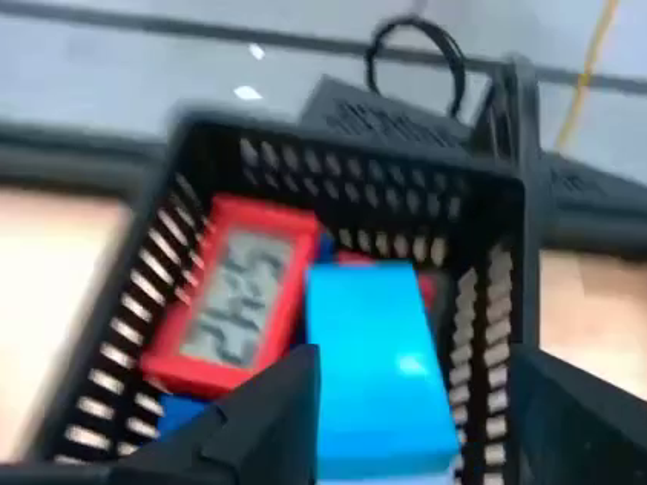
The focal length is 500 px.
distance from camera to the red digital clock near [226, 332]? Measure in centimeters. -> 14.7cm from the camera.
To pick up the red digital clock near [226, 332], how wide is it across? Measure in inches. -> Around 1.3in across.
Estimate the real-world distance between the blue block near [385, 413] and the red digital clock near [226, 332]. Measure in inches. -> It comes to 2.1in.
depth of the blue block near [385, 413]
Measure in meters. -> It's about 0.139m away.
